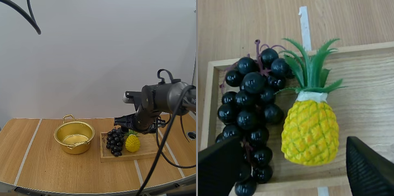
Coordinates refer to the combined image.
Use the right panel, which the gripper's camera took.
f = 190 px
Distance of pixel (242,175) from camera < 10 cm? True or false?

false

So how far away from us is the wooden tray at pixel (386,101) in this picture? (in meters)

Depth: 0.221 m.

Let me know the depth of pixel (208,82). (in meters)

Looks like 0.251 m.

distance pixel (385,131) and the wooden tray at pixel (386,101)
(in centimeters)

Straight line: 3.7 cm.

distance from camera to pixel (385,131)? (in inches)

About 8.4 in.

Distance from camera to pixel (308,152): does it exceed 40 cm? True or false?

false

